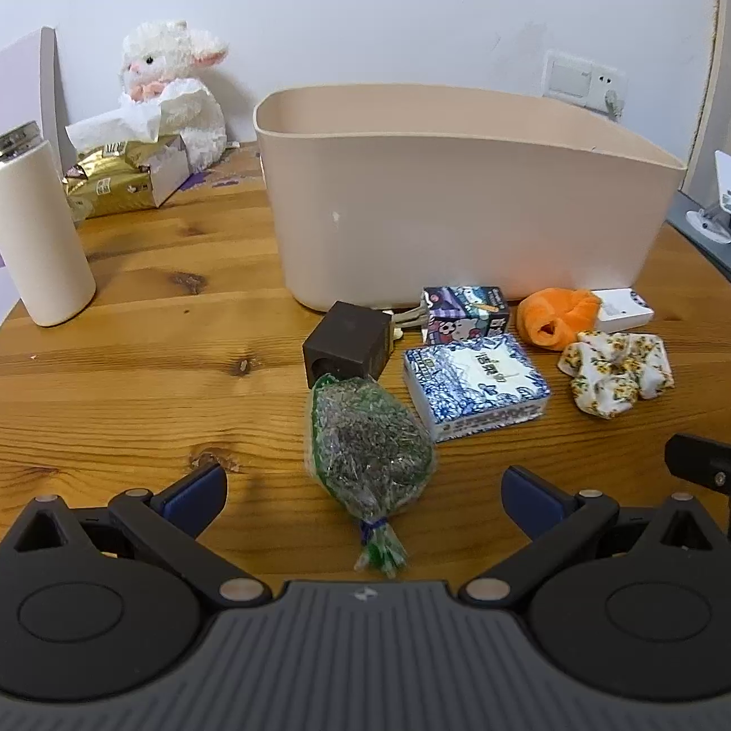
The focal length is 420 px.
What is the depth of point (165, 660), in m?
0.04
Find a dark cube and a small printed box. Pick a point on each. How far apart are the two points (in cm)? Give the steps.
Dark cube: pixel (351, 343), depth ≈ 19.9 cm
Small printed box: pixel (482, 384), depth ≈ 19.4 cm
Gap in the image plane ≈ 6.5 cm
Depth gap = 19.9 - 19.4 = 0.5 cm
Distance = √(gap in the image plane² + depth gap²) = √(6.5² + 0.5²) = 6.5 cm
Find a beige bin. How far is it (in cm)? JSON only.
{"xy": [400, 189], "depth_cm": 19.1}
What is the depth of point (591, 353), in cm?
20.6
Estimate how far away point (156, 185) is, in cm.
38.7
